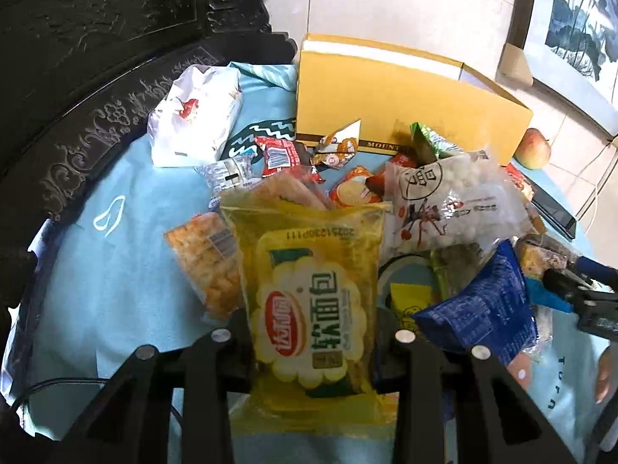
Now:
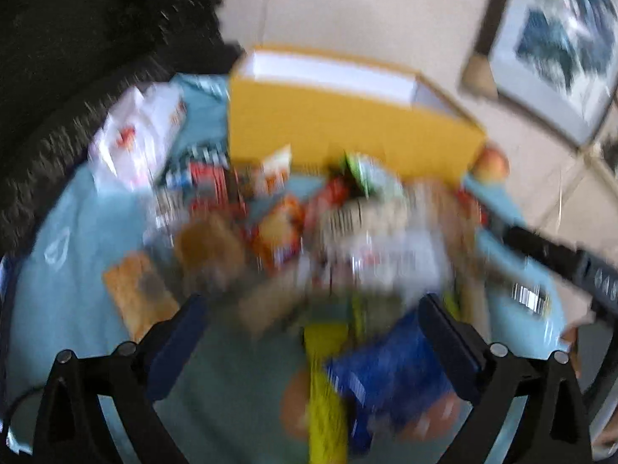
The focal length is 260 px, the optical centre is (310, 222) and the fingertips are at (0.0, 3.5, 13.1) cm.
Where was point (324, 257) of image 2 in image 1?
[408, 212]
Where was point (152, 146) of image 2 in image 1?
[215, 119]
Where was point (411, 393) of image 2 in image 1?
[504, 333]
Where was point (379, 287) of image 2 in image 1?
[463, 237]
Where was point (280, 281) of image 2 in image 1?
[366, 235]
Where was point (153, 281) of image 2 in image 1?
[229, 236]
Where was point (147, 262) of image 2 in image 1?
[218, 219]
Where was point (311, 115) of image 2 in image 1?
[380, 91]
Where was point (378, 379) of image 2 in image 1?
[472, 319]
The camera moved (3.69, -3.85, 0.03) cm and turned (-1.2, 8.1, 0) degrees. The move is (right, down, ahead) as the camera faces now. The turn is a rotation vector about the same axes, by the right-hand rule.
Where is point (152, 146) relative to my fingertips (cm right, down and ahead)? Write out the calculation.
Match in image 1: (215, 119)
Lens distortion: noticeable, but triangulation still works here
Corrected for the turn = (215, 119) rotated by (1.2, -8.1, 0) degrees = (170, 106)
Disparity in y = 106 - 146 = -40 px
Pixels from centre = 106 - 222 = -116 px
Depth = (focal length * move down - pixels from centre * move ahead) / disparity = (260 * (-3.85) - (-116) * 0.03) / (-40) = (-1001 - (-3.48)) / (-40) = -997.52 / (-40) = 24.9 cm
Right of the camera ≈ -18.3 cm
Down from the camera ≈ -8.7 cm
Offset = (right, down, depth) - fingertips = (-18.3, -8.7, 24.9) - (0.0, 3.5, 13.1) = (-18.3, -12.2, 11.8) cm
Between the fingers? no
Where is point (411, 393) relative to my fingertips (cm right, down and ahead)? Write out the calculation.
Match in image 1: (504, 333)
Lens distortion: too large to triangulate
Depth by eye ≈ 12.9 cm
Right of the camera ≈ 6.3 cm
Down from the camera ≈ 10.9 cm
Offset = (right, down, depth) - fingertips = (6.3, 10.9, 12.9) - (0.0, 3.5, 13.1) = (6.3, 7.4, -0.2) cm
Between the fingers? no
